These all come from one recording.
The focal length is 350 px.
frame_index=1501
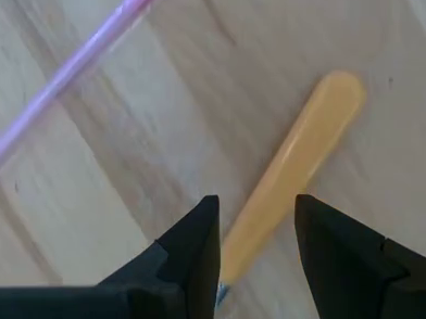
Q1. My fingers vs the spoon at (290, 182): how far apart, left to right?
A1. 0.017 meters right

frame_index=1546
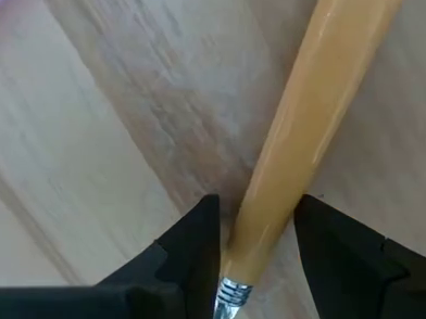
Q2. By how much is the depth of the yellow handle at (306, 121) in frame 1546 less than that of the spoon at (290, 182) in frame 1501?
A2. 0.048 meters

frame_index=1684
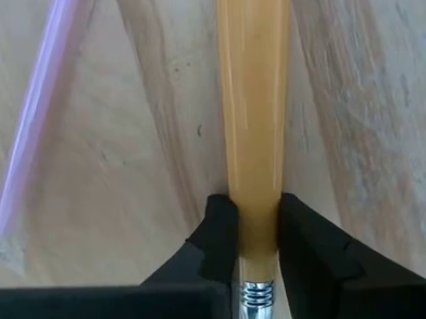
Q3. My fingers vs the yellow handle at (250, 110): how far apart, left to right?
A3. 0.004 meters left

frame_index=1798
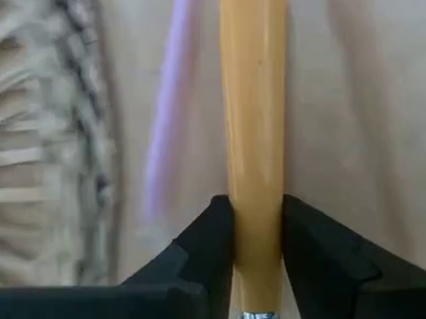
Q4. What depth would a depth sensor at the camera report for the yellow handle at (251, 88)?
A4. 0.083 meters

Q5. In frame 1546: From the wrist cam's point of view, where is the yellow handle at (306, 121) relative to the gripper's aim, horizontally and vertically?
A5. 0.012 meters right, then 0.029 meters up

